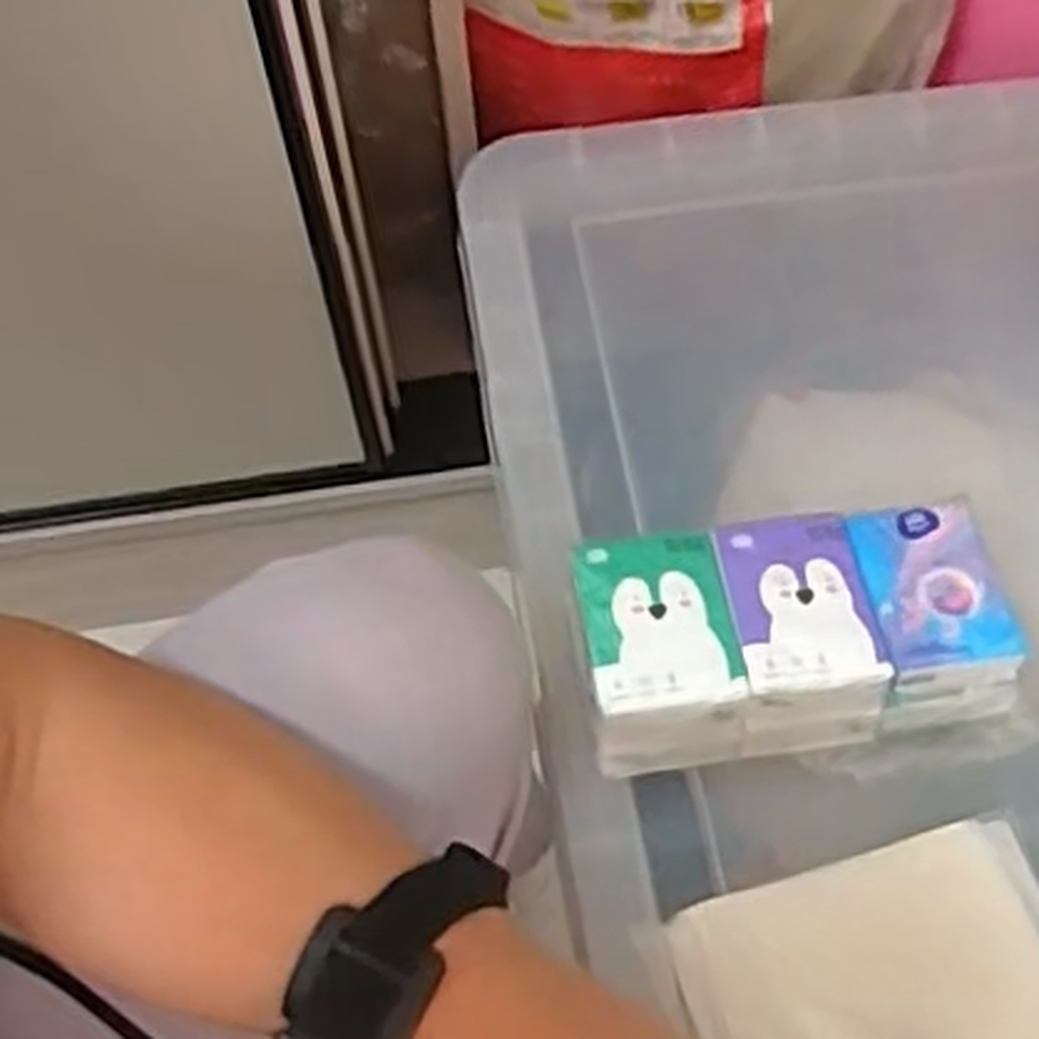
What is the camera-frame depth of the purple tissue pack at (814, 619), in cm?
51.3
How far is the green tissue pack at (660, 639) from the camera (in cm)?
51.0
